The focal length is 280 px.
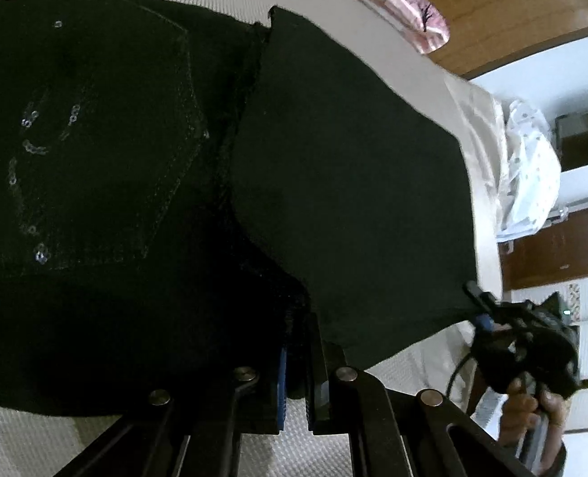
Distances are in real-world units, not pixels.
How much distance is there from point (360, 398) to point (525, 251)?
4259 mm

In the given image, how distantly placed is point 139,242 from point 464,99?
98.6 centimetres

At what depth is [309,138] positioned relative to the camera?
0.495 feet

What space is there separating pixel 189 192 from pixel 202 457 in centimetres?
10.5

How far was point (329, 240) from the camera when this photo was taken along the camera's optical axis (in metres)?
0.151

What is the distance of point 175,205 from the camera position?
4.44 inches

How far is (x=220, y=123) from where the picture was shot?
5.17 inches

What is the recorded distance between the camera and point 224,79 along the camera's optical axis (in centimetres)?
13.3

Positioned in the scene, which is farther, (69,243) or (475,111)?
(475,111)

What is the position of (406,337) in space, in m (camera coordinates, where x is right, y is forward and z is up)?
(0.083, 0.182, -0.073)

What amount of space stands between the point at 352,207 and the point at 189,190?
97mm

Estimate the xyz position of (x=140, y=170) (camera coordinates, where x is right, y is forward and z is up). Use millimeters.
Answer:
(-66, 102, 30)

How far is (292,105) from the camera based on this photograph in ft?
0.479

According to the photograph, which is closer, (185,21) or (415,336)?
(185,21)

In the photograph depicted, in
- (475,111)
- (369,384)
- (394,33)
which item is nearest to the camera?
(369,384)

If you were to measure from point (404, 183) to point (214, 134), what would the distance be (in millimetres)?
149

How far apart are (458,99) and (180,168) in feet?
3.015

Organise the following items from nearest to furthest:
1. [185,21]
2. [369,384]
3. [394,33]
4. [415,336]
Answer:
1. [369,384]
2. [185,21]
3. [415,336]
4. [394,33]

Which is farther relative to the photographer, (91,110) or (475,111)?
(475,111)

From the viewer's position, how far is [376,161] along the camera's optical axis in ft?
0.610

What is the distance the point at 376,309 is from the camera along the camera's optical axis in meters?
0.166

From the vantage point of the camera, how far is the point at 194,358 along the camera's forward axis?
103 millimetres

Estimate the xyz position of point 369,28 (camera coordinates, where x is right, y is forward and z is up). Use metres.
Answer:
(0.120, 0.332, 0.336)
